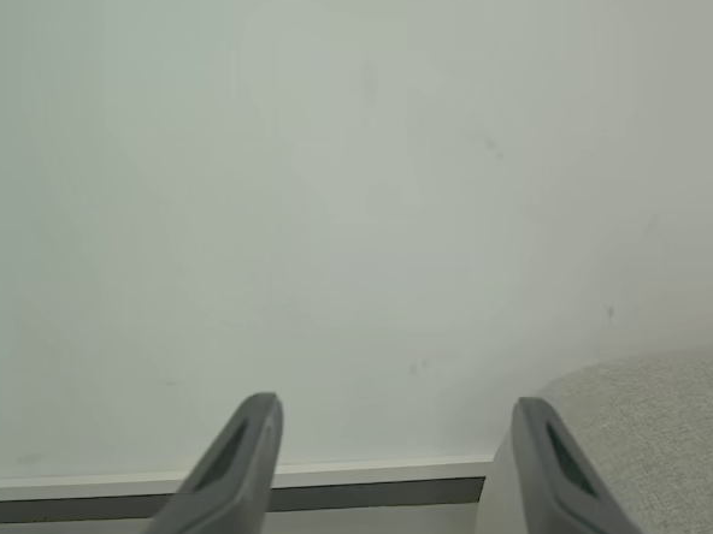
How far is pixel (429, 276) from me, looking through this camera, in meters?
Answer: 0.600 m.
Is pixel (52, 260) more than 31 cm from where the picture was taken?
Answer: Yes.
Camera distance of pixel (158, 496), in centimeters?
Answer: 71.7 cm.
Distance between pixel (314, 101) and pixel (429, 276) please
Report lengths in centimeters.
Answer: 19.2 cm.
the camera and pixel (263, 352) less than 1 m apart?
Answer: Yes.
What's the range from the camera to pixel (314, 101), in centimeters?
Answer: 55.3 cm.
